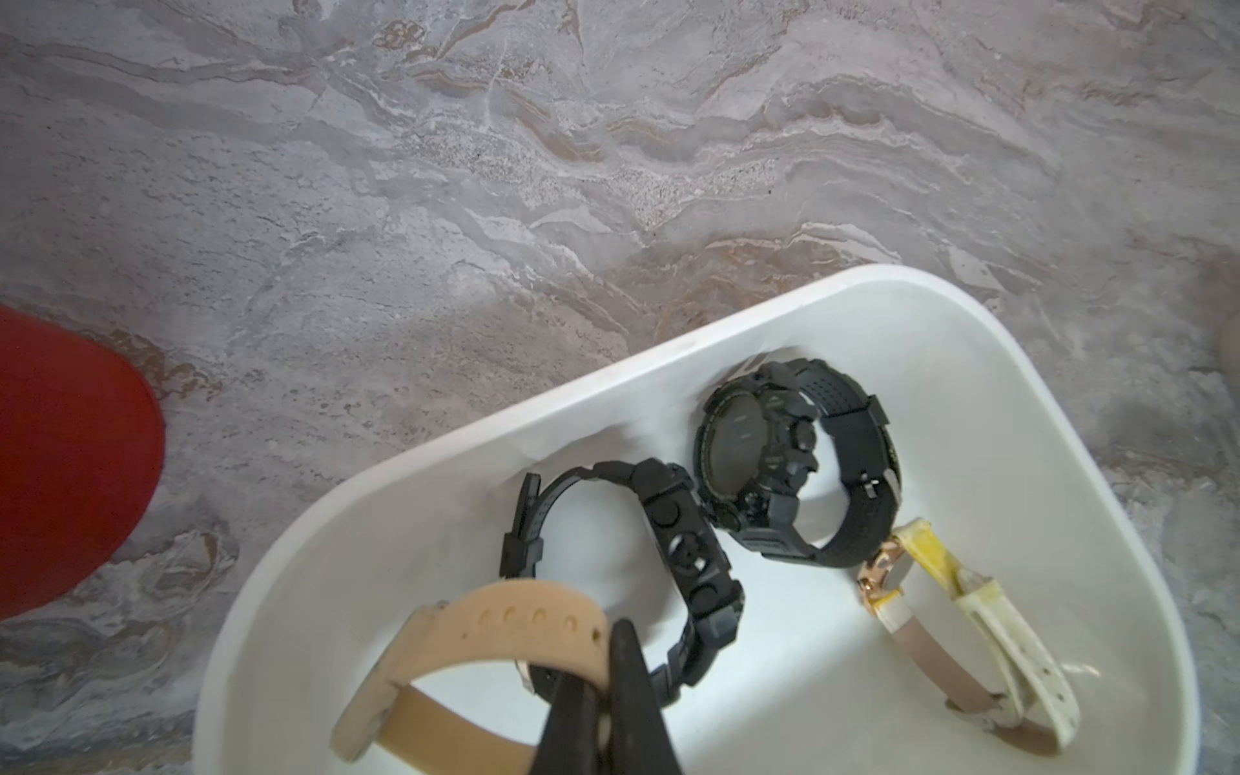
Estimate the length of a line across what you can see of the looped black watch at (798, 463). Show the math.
Physical span ≈ 7.9 cm
Edges: (694, 463), (898, 463)
Span in pixels = 898 - 694 = 204 px
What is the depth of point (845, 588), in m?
0.175
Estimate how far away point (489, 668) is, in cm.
14.9
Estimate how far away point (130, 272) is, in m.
0.163
